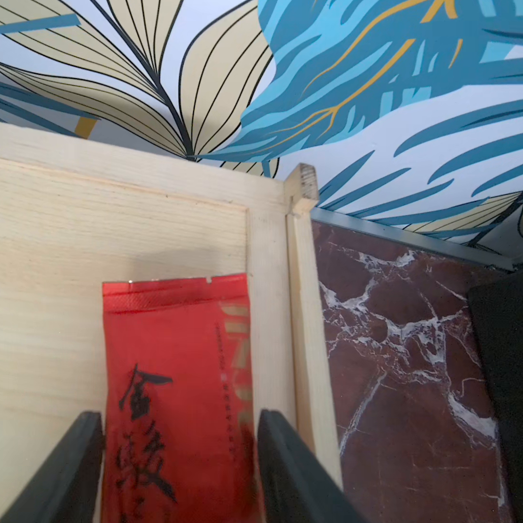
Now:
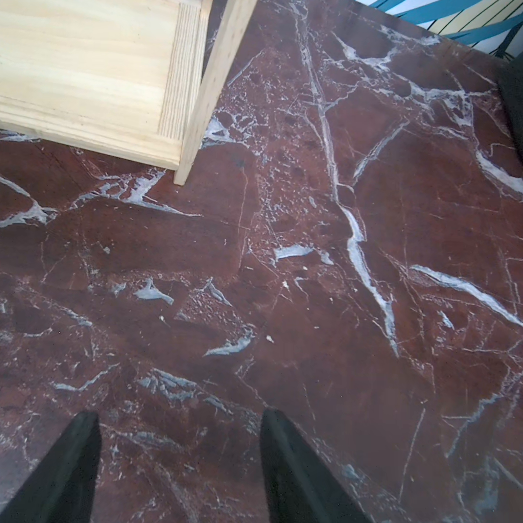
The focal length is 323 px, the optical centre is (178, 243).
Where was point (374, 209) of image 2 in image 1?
[355, 495]
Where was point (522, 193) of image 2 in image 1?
[491, 437]
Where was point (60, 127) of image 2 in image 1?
hidden
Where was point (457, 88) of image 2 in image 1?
[430, 316]
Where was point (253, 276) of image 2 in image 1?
out of view
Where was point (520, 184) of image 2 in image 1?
[489, 425]
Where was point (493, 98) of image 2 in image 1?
[464, 320]
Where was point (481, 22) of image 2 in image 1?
[452, 227]
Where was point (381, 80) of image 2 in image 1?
[360, 325]
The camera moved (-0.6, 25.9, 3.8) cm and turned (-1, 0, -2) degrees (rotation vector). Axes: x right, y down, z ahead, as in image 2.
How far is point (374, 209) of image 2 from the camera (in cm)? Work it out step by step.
Match in image 1: (355, 495)
Lens distortion: small, but non-square pixels can throw off triangulation
Depth: about 28.3 cm
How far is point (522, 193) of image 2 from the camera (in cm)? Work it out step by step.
Match in image 1: (491, 437)
Lens distortion: small, but non-square pixels can throw off triangulation
Depth: about 33.3 cm
